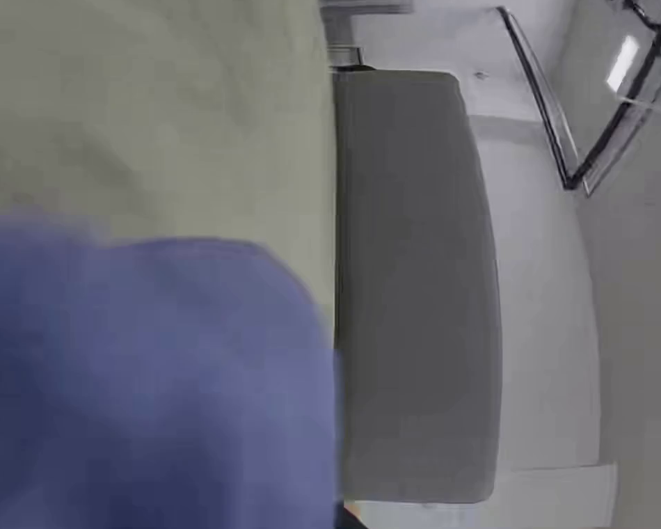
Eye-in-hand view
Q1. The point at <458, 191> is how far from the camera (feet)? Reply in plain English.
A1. Roughly 4.0ft from the viewpoint.

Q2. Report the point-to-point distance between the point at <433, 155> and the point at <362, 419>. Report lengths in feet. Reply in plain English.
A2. I'd say 2.8ft.

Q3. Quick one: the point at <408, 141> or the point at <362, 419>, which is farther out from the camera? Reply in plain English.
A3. It's the point at <408, 141>.

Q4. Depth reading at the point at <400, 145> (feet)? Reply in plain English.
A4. Roughly 4.2ft from the viewpoint.

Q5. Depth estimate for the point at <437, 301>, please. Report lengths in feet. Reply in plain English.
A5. About 3.7ft.

